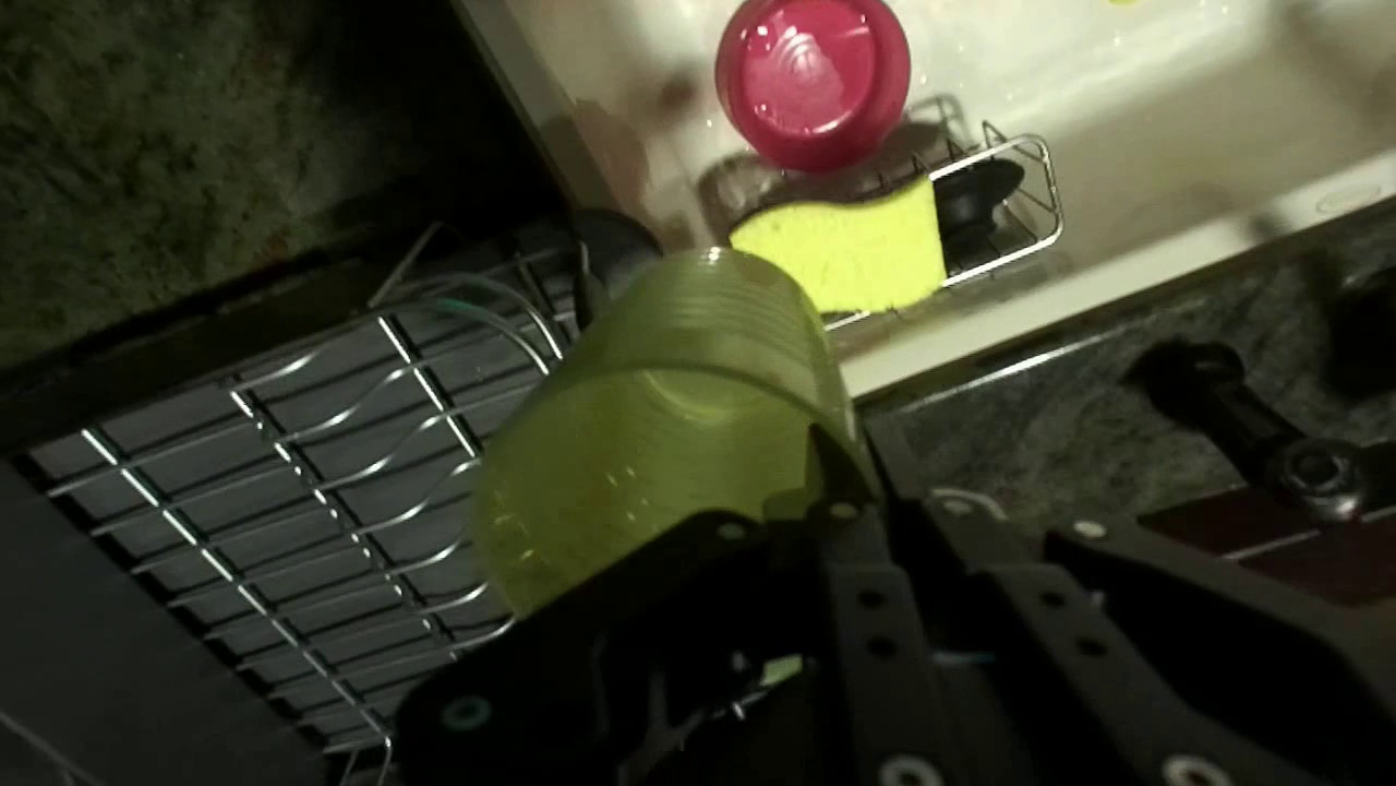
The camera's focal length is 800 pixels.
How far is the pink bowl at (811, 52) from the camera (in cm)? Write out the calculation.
True span ≈ 12.7 cm
Opposite edges: (717, 86), (907, 86)
Span in pixels = 907 − 717 = 190 px
Depth = focal length × true span ÷ span in pixels = 800 × 12.7 ÷ 190 = 53.5 cm
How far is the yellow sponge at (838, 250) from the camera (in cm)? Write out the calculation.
True span ≈ 6.6 cm
Opposite edges: (829, 203), (850, 310)
Span in pixels = √((850 − 829)² + (310 − 203)²) = 109 px
Depth = focal length × true span ÷ span in pixels = 800 × 6.6 ÷ 109 = 48.4 cm
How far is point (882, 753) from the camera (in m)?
0.071
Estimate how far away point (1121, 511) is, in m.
0.495
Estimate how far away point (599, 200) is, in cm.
41.1
